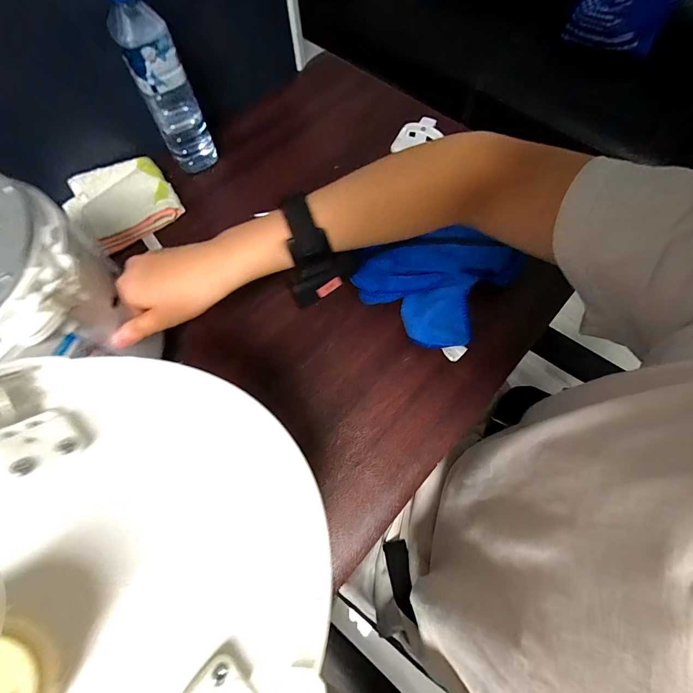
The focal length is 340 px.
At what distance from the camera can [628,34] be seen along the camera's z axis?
104.0 cm

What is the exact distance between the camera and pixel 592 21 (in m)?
1.095

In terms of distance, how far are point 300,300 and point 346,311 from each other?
0.099 m

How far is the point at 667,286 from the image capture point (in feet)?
0.710

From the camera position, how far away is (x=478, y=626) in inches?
10.16

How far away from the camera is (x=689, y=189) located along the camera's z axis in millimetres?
210

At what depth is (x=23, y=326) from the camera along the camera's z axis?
0.229 m

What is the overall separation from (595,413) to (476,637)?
0.187 metres

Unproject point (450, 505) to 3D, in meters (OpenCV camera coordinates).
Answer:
(0.121, 0.184, 0.401)

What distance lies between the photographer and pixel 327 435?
0.374 m

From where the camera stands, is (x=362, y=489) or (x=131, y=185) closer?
(x=362, y=489)

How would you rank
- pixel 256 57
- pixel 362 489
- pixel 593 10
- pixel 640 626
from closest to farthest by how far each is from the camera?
1. pixel 640 626
2. pixel 362 489
3. pixel 256 57
4. pixel 593 10

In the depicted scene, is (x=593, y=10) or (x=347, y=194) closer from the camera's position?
(x=347, y=194)

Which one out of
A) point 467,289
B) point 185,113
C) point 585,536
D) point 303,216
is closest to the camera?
point 585,536

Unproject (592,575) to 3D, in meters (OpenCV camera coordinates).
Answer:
(0.137, 0.127, 0.192)

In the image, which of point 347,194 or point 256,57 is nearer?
point 347,194

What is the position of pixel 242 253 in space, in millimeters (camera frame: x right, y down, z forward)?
(-86, -77, 284)

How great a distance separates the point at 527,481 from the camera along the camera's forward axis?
0.277m

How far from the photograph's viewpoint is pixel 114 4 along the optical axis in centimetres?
36.0

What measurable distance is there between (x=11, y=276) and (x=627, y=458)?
0.398 m

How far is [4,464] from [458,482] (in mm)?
387

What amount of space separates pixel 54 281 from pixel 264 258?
14.4cm

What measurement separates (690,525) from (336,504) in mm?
264
